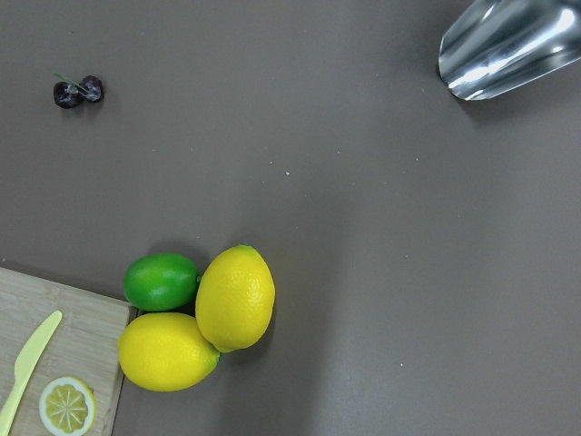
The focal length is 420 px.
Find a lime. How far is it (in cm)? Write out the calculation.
Position in the image: (160, 282)
Edges: (123, 282), (197, 282)
Span in the image = 197 - 123 = 74 px
Real span ≈ 6.5 cm
Depth = focal length · real span / span in the image = 420 · 6.5 / 74 = 36.9 cm
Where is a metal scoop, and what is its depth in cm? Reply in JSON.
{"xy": [503, 44], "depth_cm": 35.2}
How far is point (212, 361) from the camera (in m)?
0.368
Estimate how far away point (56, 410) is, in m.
0.407
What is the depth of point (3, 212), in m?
0.458
